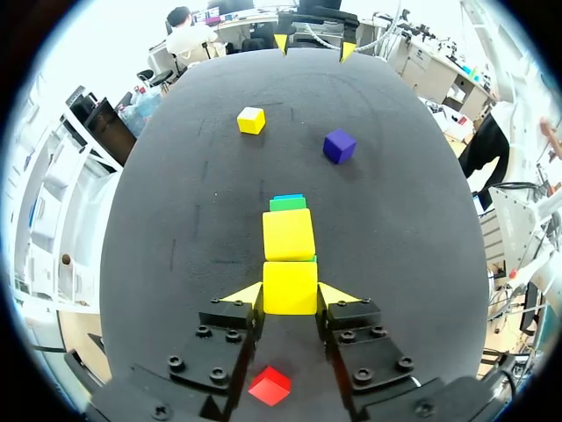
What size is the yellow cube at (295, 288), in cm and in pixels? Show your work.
True span ~ 3.3 cm
Endpoints: (262, 288), (318, 288)
Span in pixels = 318 - 262 = 56 px
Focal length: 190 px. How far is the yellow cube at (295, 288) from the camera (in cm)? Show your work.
Depth = focal length * true span / span in pixels = 190 * 3.3 / 56 = 11.2 cm
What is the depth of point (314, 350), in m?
0.159
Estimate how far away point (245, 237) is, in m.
0.206
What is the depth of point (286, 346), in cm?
16.1
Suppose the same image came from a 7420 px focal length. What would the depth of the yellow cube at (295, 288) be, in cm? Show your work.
Depth = focal length * true span / span in pixels = 7420 * 3.3 / 56 = 437.2 cm
